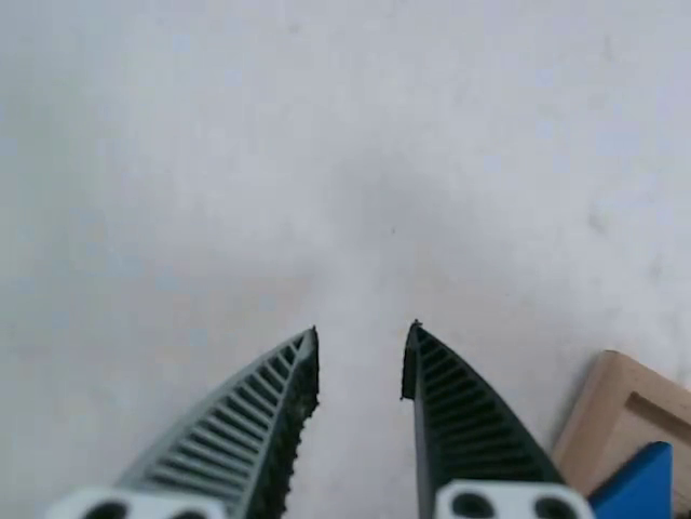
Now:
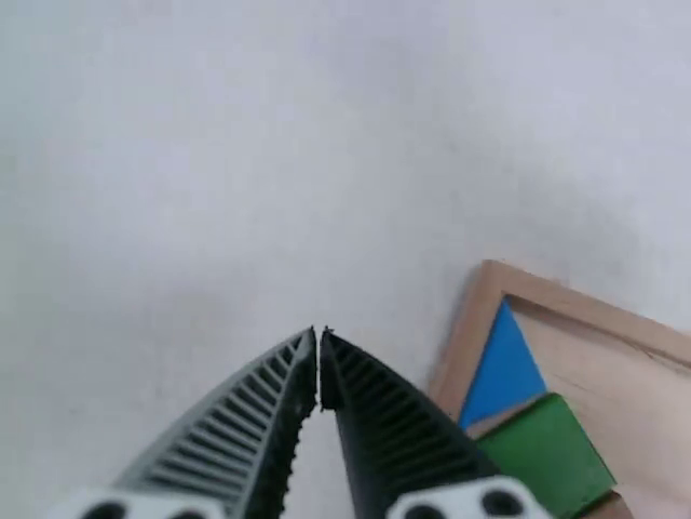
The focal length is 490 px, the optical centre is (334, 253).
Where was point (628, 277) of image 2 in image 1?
out of view
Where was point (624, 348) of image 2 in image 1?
out of view
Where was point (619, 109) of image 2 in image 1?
out of view
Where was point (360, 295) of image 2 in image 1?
hidden
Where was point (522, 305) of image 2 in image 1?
[642, 404]
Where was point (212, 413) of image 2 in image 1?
on the gripper
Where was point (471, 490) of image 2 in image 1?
on the gripper
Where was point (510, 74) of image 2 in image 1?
[658, 154]
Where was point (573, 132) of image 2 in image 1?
out of view
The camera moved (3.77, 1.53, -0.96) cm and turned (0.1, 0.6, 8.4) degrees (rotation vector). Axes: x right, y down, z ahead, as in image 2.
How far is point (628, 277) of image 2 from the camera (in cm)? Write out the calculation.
Match in image 1: out of view, so can't triangulate
Estimated depth ≈ 16.8 cm
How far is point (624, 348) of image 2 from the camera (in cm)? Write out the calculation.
Match in image 1: out of view, so can't triangulate
Estimated depth ≈ 16.3 cm
